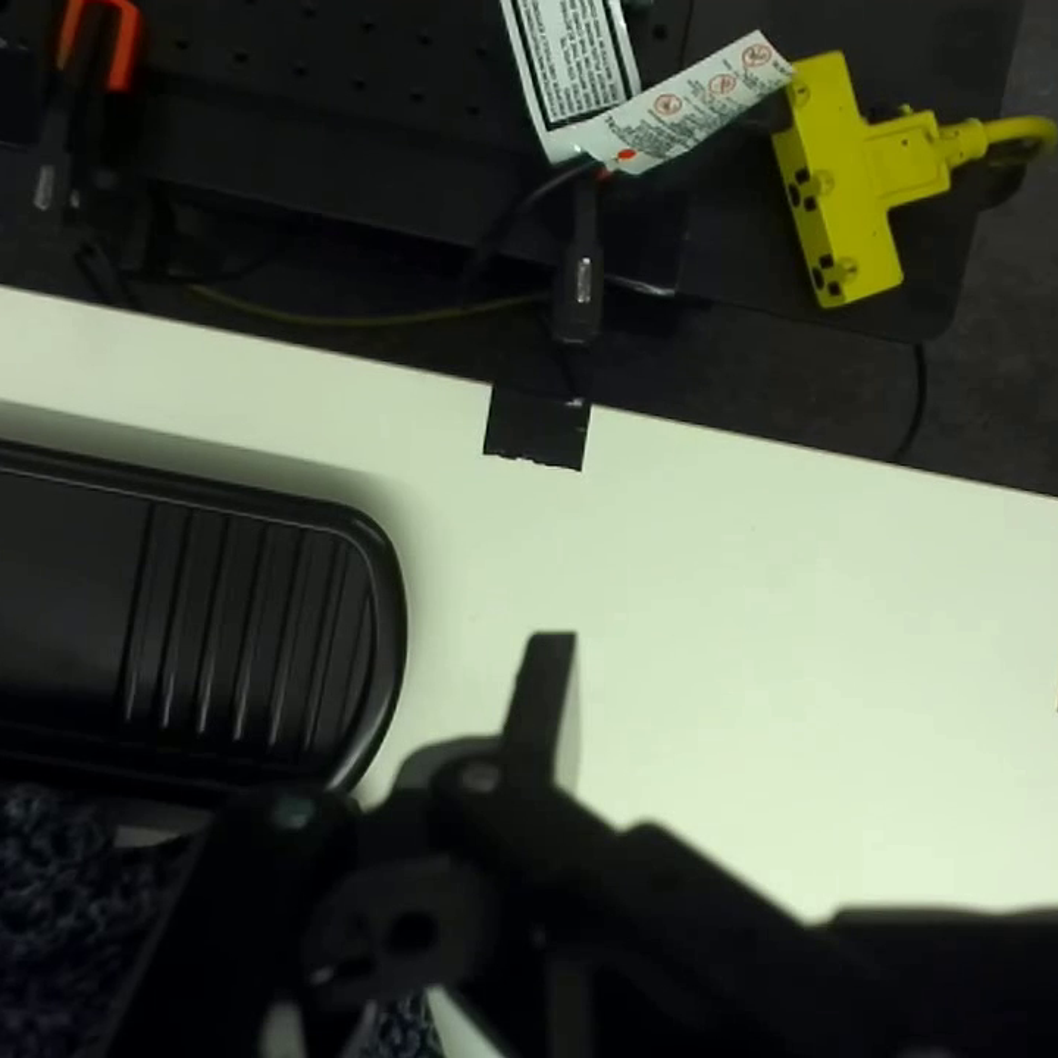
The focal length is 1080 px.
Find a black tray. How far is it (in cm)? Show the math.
Location: (105, 626)
Endpoints: (82, 786), (135, 467)
Span in pixels = sqrt((135 - 82)^2 + (786 - 467)^2) = 323 px
True span: about 15.1 cm
Depth = focal length * true span / span in pixels = 1080 * 15.1 / 323 = 50.5 cm
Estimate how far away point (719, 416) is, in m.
1.339
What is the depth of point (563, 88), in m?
0.491
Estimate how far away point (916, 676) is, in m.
0.573
